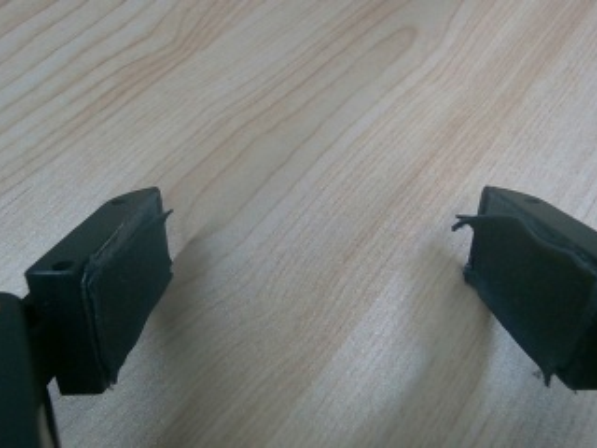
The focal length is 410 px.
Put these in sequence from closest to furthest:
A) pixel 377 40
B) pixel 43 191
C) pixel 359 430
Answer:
pixel 359 430
pixel 43 191
pixel 377 40

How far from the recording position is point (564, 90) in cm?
13.3

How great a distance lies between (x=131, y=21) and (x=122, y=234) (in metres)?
0.102

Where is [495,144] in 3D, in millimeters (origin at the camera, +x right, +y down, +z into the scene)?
(61, -25, 126)

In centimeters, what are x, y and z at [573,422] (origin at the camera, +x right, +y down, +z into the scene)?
(6.8, 4.9, 10.0)

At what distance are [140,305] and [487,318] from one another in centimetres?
8.8

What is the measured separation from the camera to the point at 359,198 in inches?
4.74

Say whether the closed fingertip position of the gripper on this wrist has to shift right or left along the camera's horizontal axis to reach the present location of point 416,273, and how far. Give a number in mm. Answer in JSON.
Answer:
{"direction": "right", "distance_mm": 30}

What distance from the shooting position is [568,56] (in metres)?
0.139

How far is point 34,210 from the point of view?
118 millimetres

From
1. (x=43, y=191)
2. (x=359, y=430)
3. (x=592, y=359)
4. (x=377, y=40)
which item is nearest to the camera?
(x=592, y=359)

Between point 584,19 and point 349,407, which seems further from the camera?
point 584,19

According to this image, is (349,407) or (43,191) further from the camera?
(43,191)

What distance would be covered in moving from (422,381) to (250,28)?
12.6 centimetres

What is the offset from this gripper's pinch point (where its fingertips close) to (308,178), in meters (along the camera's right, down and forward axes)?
(0.000, -0.009, 0.014)

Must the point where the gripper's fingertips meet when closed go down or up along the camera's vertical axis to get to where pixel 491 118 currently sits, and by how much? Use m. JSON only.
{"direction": "up", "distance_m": 0.029}

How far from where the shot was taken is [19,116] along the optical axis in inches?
5.11

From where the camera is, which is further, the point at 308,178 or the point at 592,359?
the point at 308,178

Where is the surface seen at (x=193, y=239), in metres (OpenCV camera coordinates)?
(-0.030, 0.004, 0.114)

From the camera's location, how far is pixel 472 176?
0.404ft

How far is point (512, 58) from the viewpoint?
13.8 centimetres

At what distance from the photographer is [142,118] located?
13.0 cm

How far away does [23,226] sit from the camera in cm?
11.6

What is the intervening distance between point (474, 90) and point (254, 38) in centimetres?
7.7

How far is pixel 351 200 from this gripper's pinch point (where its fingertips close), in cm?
1.8

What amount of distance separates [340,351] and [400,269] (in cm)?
2.8

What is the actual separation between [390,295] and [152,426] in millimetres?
69
